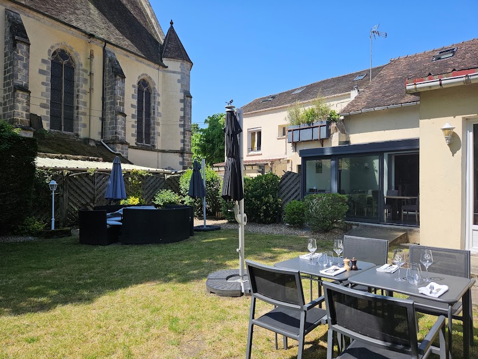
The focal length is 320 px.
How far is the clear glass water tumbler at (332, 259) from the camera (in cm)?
392.0
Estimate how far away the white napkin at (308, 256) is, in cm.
400.4
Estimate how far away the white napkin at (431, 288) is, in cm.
276.8
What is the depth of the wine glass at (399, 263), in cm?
341.5
